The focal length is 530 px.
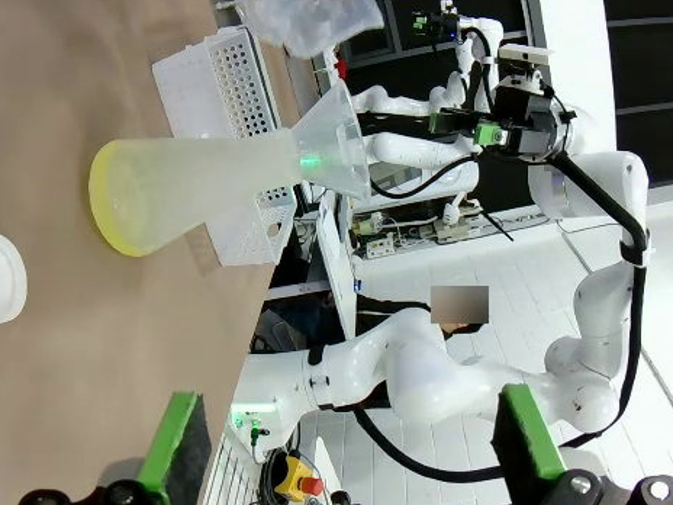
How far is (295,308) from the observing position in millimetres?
2528

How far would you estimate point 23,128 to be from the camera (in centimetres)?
31.7

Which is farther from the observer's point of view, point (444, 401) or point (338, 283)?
point (338, 283)

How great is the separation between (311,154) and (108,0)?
286 millimetres

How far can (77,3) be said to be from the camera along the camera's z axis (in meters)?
0.399

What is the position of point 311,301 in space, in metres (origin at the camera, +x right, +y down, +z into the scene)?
(-0.121, 0.231, 2.496)

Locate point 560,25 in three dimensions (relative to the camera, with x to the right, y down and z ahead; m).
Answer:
(1.837, -1.880, 3.785)

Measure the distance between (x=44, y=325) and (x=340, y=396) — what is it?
63.6 centimetres

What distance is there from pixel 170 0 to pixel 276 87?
111.2 cm

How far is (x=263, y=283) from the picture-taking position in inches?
32.00

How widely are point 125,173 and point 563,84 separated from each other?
14.514 feet

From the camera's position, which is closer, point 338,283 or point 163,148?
point 163,148

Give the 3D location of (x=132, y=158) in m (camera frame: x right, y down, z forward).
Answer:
(-0.167, -0.077, 0.405)

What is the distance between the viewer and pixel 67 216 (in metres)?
0.359

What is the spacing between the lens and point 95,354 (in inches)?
14.20

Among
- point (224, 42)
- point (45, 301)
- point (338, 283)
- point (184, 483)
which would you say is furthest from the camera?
point (338, 283)

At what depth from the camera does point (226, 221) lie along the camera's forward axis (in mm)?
624

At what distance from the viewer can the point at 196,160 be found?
39.7 centimetres

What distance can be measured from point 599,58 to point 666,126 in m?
1.083

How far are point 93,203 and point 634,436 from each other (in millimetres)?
3267

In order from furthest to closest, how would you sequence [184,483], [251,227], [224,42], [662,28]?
1. [662,28]
2. [251,227]
3. [224,42]
4. [184,483]

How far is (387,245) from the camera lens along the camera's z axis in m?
5.290

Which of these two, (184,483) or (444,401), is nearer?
(184,483)
